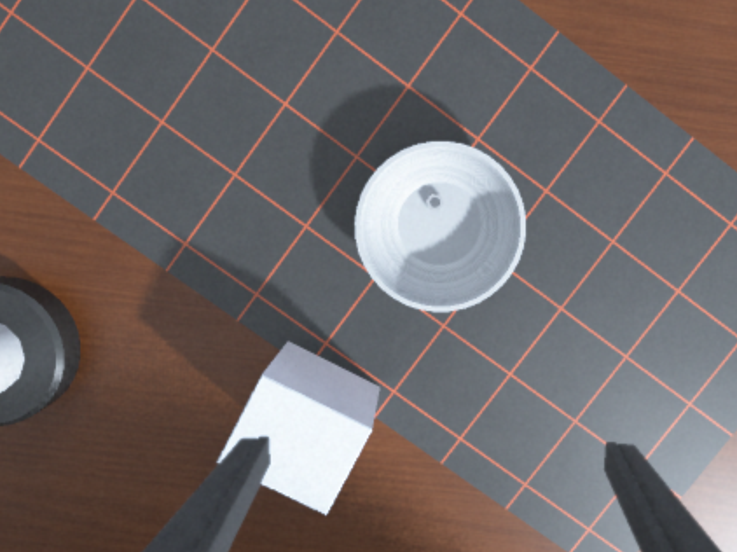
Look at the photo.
To line up with the box at (308, 425), the gripper must shift left.
Aligning the TCP with the point at (390, 63) requires a shift to the left.
In my own camera frame, to point at the point at (390, 63) I have to go up.
Along where the gripper points, the separation between its tips and the bowl at (444, 238) is 26.6 cm.
In the pointing direction, the distance still to close between the jaws and the box at (308, 425) is 19.6 cm.
Along the tool axis, the point at (390, 63) sits beyond the tool tip by 27.9 cm.
